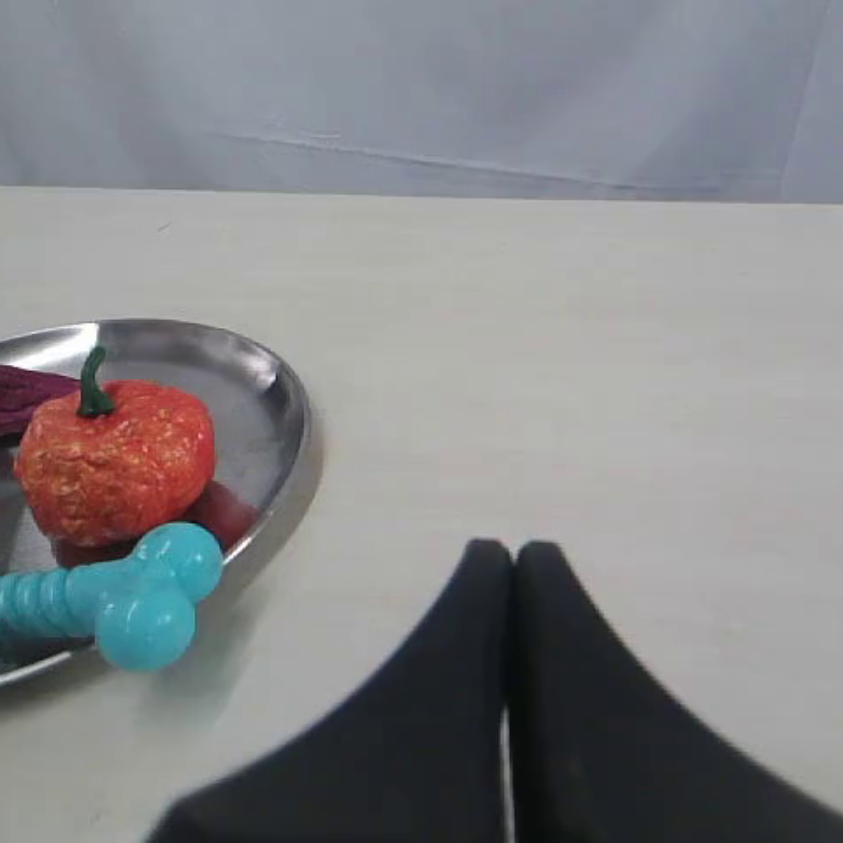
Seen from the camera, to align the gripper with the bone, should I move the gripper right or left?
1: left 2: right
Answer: 1: left
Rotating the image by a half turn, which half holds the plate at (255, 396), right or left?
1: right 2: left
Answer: 1: right
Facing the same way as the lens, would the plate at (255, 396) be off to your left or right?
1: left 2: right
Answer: 1: left
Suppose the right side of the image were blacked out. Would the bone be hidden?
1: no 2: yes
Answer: 1: no
